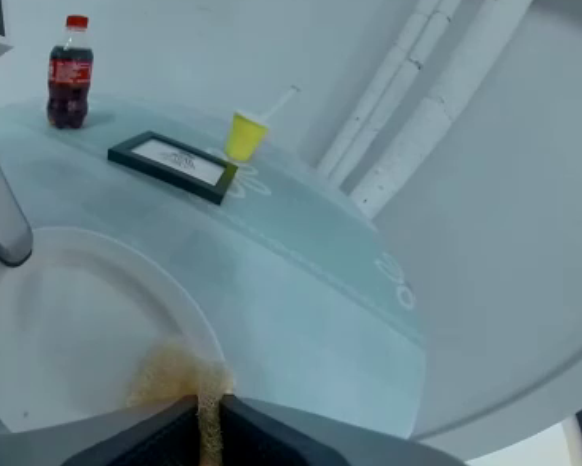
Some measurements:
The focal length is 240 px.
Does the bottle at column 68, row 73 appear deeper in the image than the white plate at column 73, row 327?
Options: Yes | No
Yes
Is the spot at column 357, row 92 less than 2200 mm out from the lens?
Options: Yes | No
Yes
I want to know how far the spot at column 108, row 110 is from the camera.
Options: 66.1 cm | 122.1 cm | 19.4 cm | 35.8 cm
35.8 cm
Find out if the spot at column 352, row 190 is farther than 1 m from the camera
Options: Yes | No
No
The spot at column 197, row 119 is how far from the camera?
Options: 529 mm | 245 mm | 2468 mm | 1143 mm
529 mm
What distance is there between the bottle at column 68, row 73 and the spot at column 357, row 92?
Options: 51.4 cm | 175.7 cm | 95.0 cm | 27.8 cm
95.0 cm
